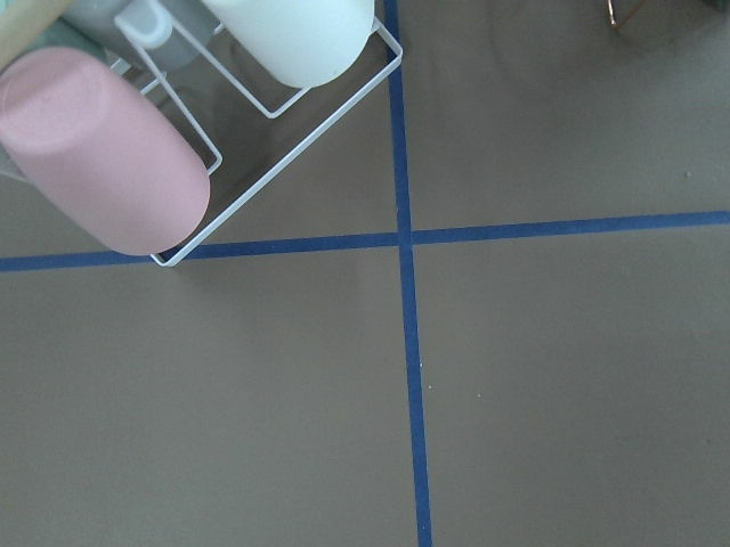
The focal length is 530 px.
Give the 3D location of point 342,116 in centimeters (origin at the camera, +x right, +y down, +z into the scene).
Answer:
(-1.6, -11.6, 38.4)

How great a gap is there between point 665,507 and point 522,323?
16.6cm

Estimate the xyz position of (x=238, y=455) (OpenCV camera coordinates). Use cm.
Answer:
(-9.0, 12.8, 37.9)

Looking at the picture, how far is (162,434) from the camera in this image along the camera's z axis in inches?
14.93

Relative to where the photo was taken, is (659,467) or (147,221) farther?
(659,467)

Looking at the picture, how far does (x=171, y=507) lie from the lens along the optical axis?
378 millimetres

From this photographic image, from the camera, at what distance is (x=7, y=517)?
14.90 inches

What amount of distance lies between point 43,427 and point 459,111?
37.6 cm

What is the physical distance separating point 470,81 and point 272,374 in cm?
25.5

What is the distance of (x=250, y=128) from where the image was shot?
384 millimetres

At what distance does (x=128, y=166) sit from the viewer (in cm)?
25.4

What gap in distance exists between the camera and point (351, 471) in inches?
14.88

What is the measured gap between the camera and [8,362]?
38.1 centimetres

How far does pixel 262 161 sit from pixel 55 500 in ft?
0.938

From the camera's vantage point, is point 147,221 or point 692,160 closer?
point 147,221

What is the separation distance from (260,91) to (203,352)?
0.632 feet

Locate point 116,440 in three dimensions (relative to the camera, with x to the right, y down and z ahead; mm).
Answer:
(-178, 117, 379)

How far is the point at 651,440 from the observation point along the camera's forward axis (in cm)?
37.7

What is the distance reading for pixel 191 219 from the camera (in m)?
0.312

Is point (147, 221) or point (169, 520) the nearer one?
point (147, 221)

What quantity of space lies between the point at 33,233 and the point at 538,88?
1.248 feet
